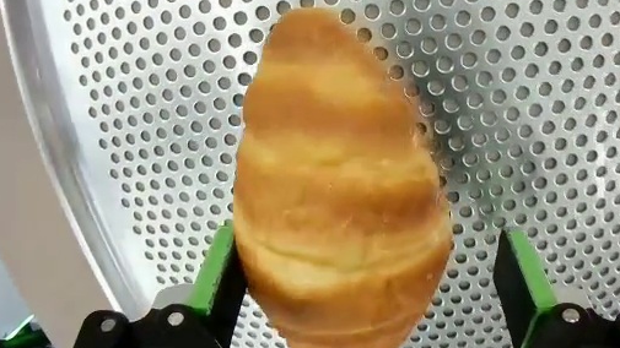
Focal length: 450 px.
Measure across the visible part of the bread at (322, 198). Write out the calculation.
Real size ≈ 6.1 cm
Edges: (234, 224), (435, 167)
Size in the image = √((435 − 234)² + (224 − 167)²) = 209 px
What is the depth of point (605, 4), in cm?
13.3
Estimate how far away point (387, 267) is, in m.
0.12
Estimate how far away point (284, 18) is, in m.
0.12
